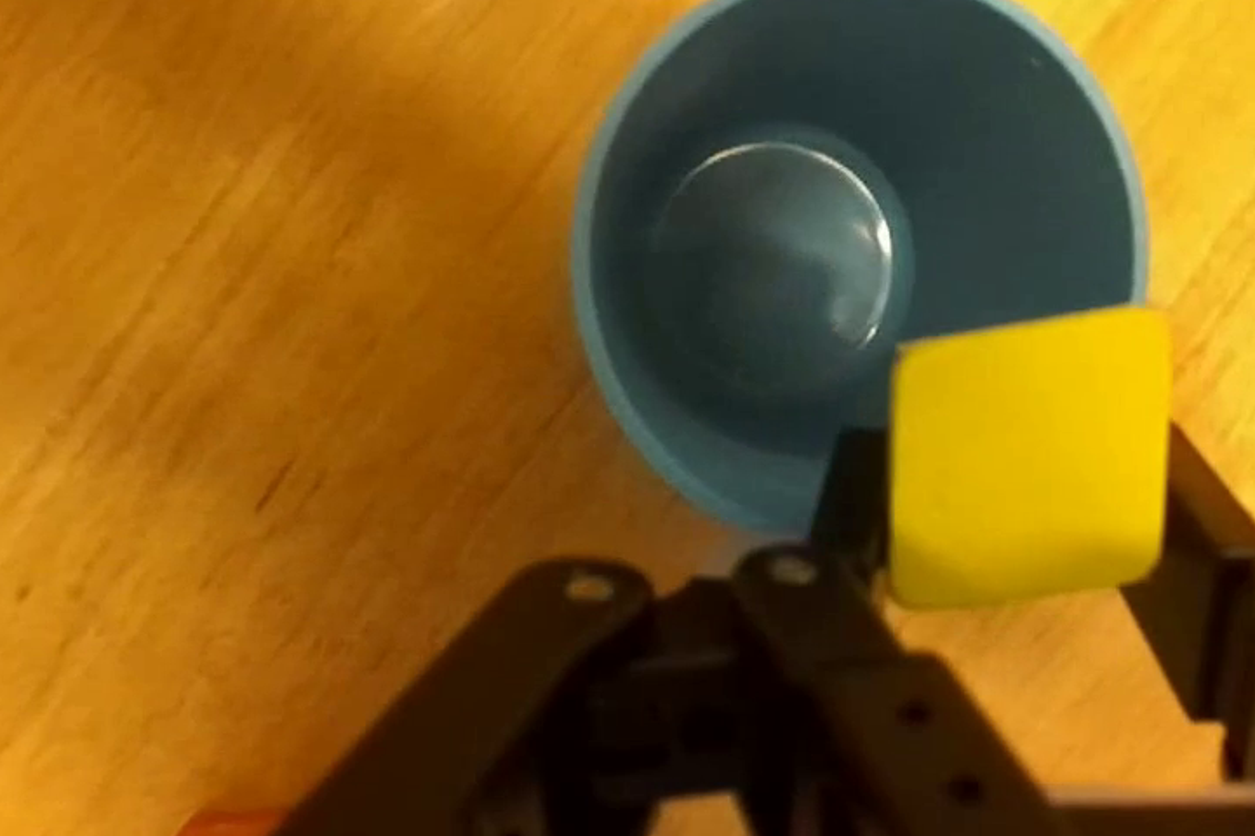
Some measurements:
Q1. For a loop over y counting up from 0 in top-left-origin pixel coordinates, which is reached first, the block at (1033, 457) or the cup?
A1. The cup.

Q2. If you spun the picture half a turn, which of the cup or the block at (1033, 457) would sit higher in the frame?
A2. The block.

